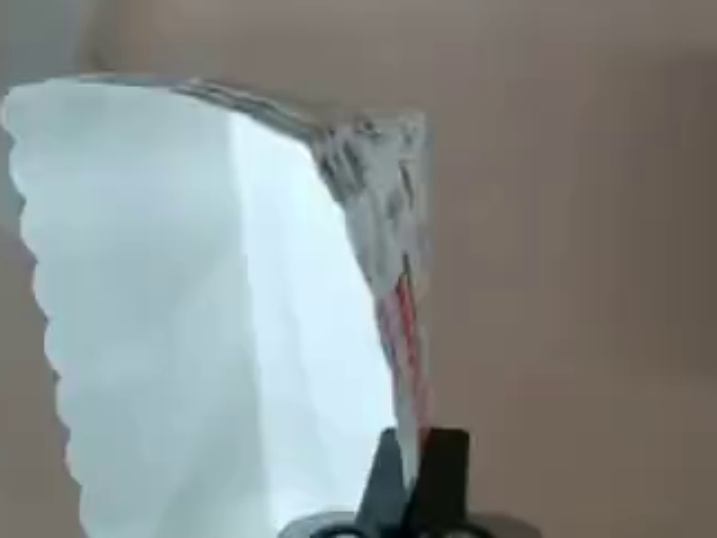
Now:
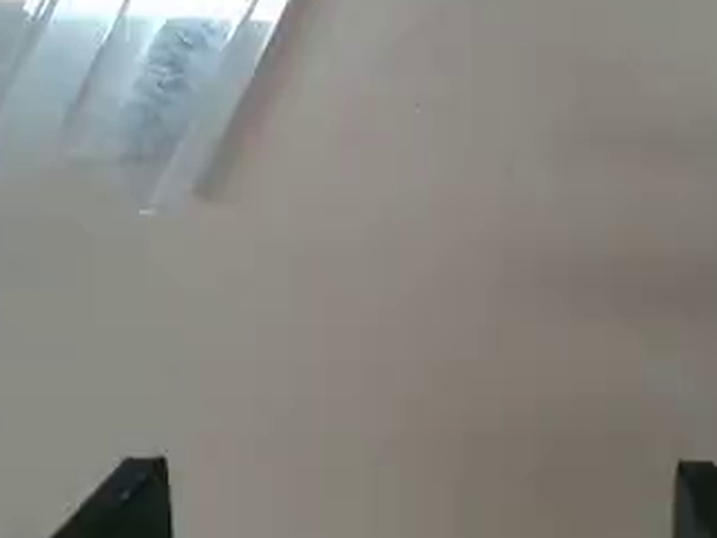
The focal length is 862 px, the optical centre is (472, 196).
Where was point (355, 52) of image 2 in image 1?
[174, 52]
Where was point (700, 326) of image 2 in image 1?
[683, 425]
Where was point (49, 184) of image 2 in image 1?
out of view
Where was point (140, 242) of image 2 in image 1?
out of view
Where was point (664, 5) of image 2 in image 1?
out of view
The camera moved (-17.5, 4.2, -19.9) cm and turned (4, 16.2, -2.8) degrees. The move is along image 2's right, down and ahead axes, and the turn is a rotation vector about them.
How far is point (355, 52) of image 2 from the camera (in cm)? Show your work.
In image 1: (174, 52)
Lens distortion: small
With the camera's turn undone = (174, 52) rotated by (-4, -16.2, 2.8) degrees = (-125, 73)
Disparity in x = -125 - 355 = -480 px
Pixels from centre = -125 - 472 = -597 px
Depth = (focal length · move right - pixels from centre · move ahead) / disparity = (862 · (-17.5) - (-597) · (-19.9)) / (-480) = (-15085 - 11880.3) / (-480) = -26965.3 / (-480) = 56.2 cm
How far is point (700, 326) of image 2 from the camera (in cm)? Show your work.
In image 1: (683, 425)
Lens distortion: small
With the camera's turn undone = (683, 425) rotated by (-4, -16.2, 2.8) degrees = (424, 488)
Disparity in x = 424 - 700 = -276 px
Pixels from centre = 424 - 472 = -48 px
Depth = (focal length · move right - pixels from centre · move ahead) / disparity = (862 · (-17.5) - (-48) · (-19.9)) / (-276) = (-15085 - 955.2) / (-276) = -16040.2 / (-276) = 58.1 cm
